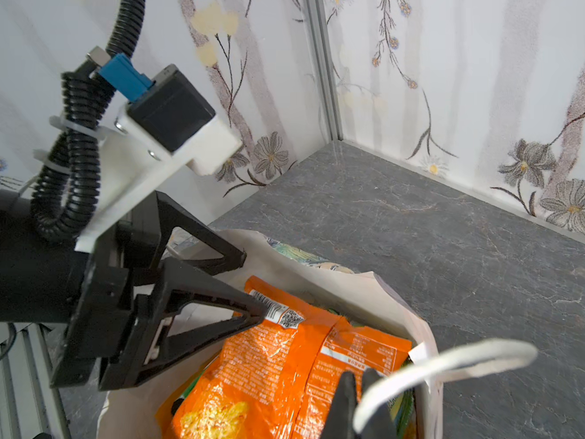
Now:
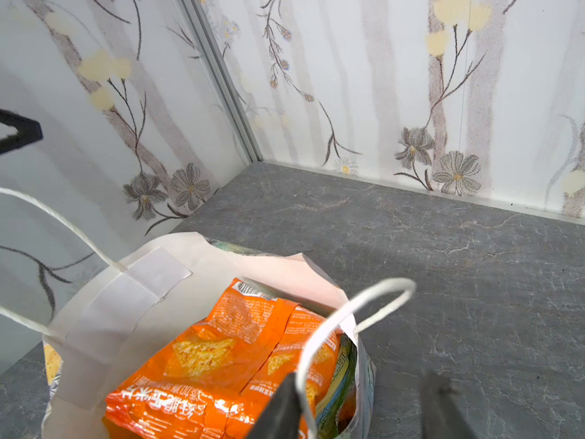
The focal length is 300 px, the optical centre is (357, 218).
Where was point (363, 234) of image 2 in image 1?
[450, 252]
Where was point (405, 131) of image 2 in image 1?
[521, 143]
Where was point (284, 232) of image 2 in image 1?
[360, 228]
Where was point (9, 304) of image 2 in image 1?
hidden
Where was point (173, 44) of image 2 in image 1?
[281, 3]
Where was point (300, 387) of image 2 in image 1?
moved
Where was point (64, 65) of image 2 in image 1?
[179, 14]
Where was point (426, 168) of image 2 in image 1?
[535, 190]
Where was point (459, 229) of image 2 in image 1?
[571, 275]
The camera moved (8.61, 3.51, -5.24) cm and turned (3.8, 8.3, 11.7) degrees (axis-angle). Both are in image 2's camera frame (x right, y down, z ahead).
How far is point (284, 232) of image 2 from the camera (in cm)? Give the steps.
In image 1: (360, 228)
Lens distortion: small
Without the rotation = (360, 228) rotated by (-3.8, -8.3, -11.7) degrees = (321, 252)
Parallax in x = 321 − 284 = 37 px
Pixels from centre = 321 − 357 = -36 px
Depth = (focal length × move right − pixels from centre × move ahead) / parallax = (300 × 8.61 − (-36) × (-5.24)) / 37 = (2583 − 188.64) / 37 = 2394.36 / 37 = 64.7 cm
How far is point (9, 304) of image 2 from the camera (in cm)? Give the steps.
In image 1: hidden, so can't triangulate
Estimated depth ≈ 53.0 cm
